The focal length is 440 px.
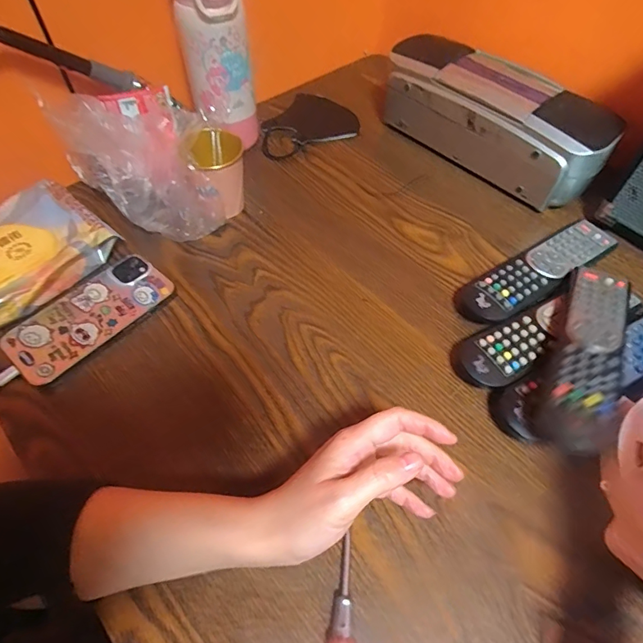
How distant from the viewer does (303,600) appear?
289 millimetres

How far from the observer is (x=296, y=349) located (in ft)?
1.32

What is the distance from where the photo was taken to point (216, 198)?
0.46m

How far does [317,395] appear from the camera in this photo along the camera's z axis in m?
0.38

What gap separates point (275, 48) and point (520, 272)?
1.466 feet

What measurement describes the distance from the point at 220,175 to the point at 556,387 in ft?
1.20

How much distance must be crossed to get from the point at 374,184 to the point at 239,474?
1.226 feet

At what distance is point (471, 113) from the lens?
491 mm

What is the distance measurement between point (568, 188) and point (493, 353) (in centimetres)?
23.8

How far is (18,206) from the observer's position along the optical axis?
0.44 meters

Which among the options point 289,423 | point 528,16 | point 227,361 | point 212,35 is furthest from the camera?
point 528,16

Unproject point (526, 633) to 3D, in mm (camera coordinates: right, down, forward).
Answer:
(132, 201, 281)

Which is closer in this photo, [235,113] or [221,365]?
[221,365]

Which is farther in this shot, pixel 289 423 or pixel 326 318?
pixel 326 318

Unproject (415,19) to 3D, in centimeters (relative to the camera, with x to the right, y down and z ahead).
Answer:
(15.6, -50.4, 73.1)

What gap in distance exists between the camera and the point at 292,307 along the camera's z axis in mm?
431

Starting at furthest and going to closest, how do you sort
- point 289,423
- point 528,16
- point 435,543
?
point 528,16, point 289,423, point 435,543

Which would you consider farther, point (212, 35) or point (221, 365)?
point (212, 35)

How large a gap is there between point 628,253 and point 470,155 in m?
0.21

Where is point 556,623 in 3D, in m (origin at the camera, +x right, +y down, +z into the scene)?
(0.153, 0.197, 0.285)

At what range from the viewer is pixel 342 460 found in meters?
0.26

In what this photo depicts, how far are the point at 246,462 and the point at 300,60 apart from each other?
582 millimetres

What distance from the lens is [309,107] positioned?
615 mm
